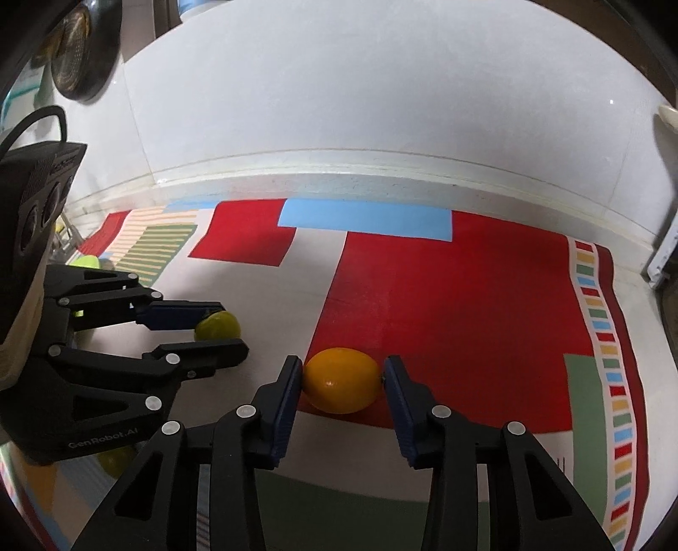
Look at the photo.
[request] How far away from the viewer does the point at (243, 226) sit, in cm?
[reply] 23.7 cm or so.
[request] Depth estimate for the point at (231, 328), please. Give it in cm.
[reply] Around 13.8 cm.
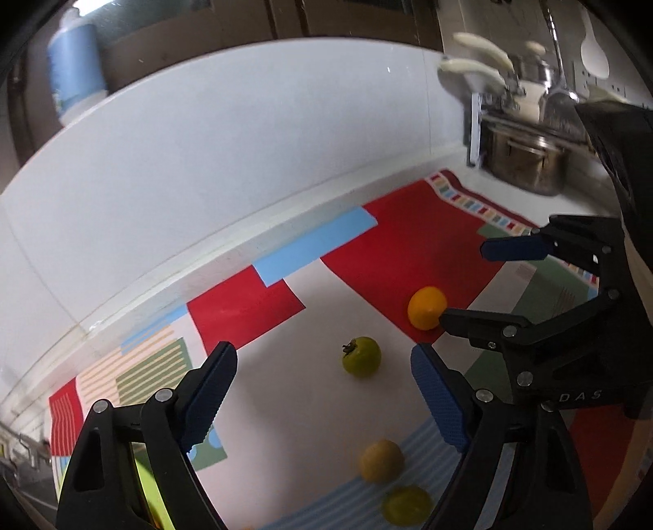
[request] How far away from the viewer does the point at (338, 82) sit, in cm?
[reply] 23.0 cm or so.
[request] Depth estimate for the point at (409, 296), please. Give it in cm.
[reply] Around 22.1 cm.
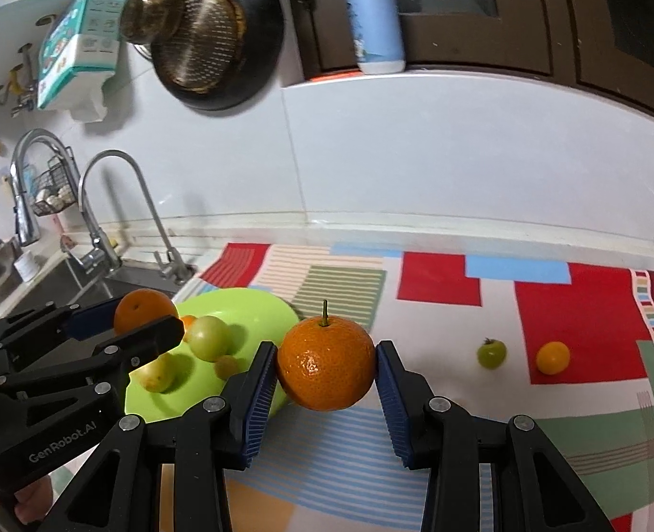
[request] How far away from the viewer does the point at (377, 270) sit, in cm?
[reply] 38.3 cm or so.
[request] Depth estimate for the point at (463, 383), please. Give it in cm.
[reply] Around 23.5 cm.
